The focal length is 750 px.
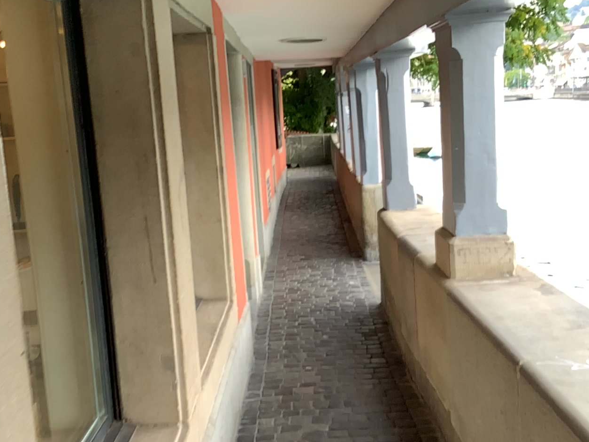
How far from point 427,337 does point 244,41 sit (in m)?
2.32

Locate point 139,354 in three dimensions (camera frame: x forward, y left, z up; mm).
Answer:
(2411, 498, -429)

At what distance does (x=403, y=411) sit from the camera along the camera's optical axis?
3.65 m

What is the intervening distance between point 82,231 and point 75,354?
1.35ft

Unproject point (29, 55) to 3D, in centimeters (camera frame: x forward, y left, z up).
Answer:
(231, 81, 51)

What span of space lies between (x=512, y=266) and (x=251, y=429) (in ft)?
4.62

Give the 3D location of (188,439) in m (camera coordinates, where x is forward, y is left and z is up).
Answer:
(2.42, 0.34, -0.70)

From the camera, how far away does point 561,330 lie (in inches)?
95.0

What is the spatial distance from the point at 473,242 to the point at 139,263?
1.57 m

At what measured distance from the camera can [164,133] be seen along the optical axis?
2.32m

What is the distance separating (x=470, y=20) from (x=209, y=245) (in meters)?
1.68

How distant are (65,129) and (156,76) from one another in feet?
1.09

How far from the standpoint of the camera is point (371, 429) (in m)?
3.45

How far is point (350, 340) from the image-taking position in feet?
15.8

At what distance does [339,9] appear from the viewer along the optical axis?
456cm

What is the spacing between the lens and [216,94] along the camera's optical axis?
3863 millimetres

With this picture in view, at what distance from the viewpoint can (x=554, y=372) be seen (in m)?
2.09

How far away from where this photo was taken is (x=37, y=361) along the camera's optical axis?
2.34m
